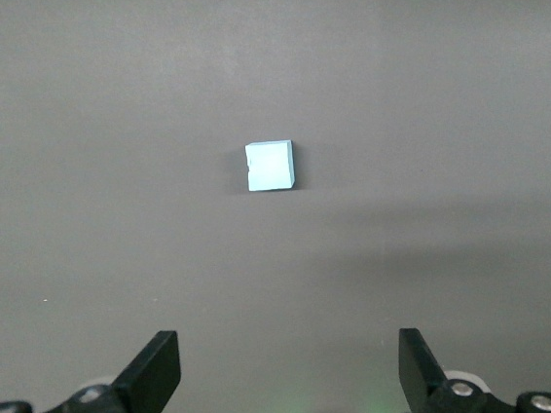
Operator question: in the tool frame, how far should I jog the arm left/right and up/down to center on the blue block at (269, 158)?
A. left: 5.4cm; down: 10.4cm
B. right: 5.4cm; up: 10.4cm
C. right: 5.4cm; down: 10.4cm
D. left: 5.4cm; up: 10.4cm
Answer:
D
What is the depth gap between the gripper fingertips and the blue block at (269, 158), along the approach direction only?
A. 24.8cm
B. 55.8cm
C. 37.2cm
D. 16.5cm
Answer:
C
